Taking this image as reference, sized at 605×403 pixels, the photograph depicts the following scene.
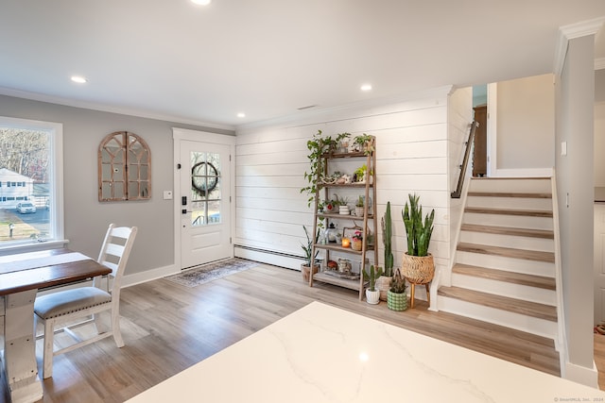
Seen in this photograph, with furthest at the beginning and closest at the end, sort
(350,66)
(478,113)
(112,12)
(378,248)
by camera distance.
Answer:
1. (478,113)
2. (378,248)
3. (350,66)
4. (112,12)

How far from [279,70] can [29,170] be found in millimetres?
2938

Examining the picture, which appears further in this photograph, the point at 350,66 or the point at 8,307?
the point at 350,66

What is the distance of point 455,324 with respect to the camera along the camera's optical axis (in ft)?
9.69

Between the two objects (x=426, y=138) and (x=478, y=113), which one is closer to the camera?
(x=426, y=138)

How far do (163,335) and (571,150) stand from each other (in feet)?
11.2

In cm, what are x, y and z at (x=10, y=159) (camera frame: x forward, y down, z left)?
(331, -44, 303)

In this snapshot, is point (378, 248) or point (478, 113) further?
point (478, 113)

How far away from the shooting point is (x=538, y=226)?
359 centimetres

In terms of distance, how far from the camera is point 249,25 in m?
2.00

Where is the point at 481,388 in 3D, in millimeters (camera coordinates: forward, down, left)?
(692, 407, -390)

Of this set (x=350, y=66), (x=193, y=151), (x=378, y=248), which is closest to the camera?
(x=350, y=66)

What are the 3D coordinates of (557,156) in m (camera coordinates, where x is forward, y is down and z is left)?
(3.13, -0.45, -2.51)

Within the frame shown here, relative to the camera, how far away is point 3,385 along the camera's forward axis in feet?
6.88

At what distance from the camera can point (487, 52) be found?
2410mm

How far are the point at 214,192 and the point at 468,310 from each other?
386 cm

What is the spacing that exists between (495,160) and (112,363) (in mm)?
5373

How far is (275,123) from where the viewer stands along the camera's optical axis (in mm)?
4797

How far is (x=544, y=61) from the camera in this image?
257cm

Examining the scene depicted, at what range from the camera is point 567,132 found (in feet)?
7.20

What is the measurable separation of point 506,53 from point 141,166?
13.7 ft

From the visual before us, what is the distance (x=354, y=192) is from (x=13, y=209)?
377 cm

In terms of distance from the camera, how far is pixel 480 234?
3.69m
